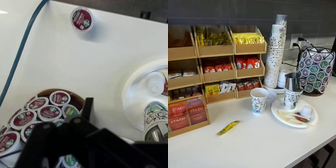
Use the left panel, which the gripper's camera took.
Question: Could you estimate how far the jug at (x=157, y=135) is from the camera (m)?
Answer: 0.307 m

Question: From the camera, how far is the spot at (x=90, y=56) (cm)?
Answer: 43.2 cm

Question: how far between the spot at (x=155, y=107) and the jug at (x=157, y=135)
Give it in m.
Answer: 0.102 m

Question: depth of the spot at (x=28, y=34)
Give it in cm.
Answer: 44.5 cm

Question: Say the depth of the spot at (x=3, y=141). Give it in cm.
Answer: 29.9 cm

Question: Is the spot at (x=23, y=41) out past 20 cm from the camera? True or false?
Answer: True

